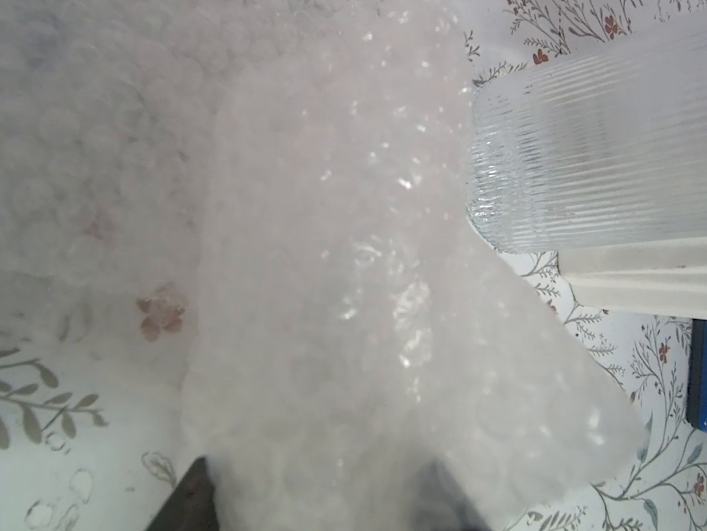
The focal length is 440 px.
> Which is at a greater distance from the camera, the spot at (648, 349) or the spot at (57, 312)?
The spot at (648, 349)
> How much distance lies between the spot at (56, 428) and the spot at (648, 349), point to point?
0.322 m
> How far off is the spot at (576, 185) from the spot at (642, 1)?
0.190 m
> How far into the scene is the spot at (642, 1), counting from the camera?
0.286 m
> What depth would a depth sensor at the camera report for the spot at (671, 271)?
0.198 m
> Need depth of the spot at (56, 428) from the camera.
0.117 m
> how far between the spot at (671, 271) and the spot at (57, 312)
0.235 m
